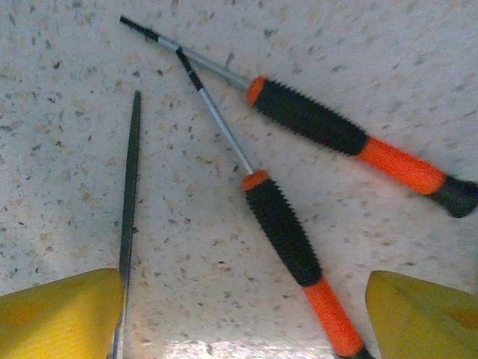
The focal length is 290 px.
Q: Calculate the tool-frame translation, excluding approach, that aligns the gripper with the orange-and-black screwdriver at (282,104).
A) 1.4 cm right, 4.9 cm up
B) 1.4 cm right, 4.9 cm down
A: A
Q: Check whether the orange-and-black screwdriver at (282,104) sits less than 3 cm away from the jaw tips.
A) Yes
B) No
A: B
